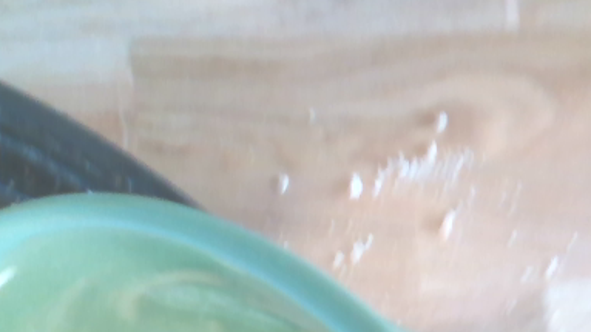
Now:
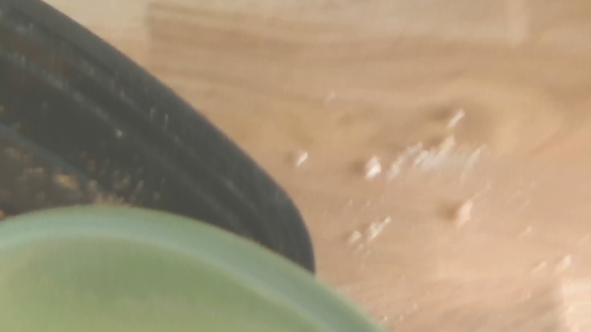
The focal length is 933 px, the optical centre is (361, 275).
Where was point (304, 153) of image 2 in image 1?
[287, 178]
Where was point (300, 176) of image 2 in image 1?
[283, 202]
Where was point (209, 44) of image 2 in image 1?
[190, 73]
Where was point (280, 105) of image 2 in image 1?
[262, 130]
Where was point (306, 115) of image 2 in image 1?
[289, 137]
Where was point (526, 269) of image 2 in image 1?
[513, 276]
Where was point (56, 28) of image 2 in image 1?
[20, 114]
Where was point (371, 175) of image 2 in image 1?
[354, 193]
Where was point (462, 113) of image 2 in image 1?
[445, 116]
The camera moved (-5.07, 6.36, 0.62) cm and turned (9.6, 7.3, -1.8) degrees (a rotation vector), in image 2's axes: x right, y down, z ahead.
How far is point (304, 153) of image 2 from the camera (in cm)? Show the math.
Match in image 1: (287, 178)
Lens distortion: small
With the camera's turn undone = (287, 178) rotated by (-9.6, -7.3, 1.8) degrees = (166, 330)
Parallax in y = 330 - 153 = 177 px
Pixels from centre = 330 - 275 = 55 px
Depth = (focal length · move down - pixels from centre · move ahead) / parallax = (933 · 6.36 - 55 · 0.62) / 177 = (5933.88 - 34.1) / 177 = 5899.78 / 177 = 33.3 cm
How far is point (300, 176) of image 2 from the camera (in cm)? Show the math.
Match in image 1: (283, 202)
Lens distortion: small
With the camera's turn undone = (283, 202) rotated by (-9.6, -7.3, 1.8) degrees = (161, 355)
Parallax in y = 355 - 176 = 179 px
Pixels from centre = 355 - 275 = 80 px
Depth = (focal length · move down - pixels from centre · move ahead) / parallax = (933 · 6.36 - 80 · 0.62) / 179 = (5933.88 - 49.6) / 179 = 5884.28 / 179 = 32.9 cm
